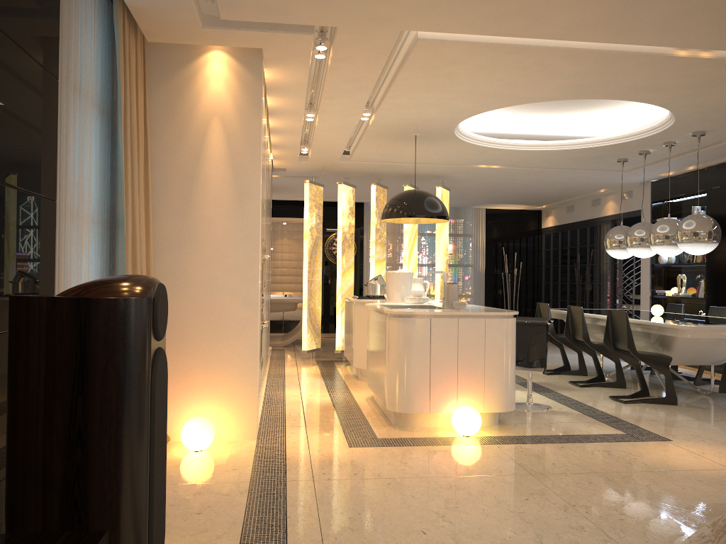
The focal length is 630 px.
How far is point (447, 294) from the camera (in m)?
5.192
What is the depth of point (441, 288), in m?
5.293
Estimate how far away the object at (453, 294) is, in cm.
512.2
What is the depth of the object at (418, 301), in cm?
616.6
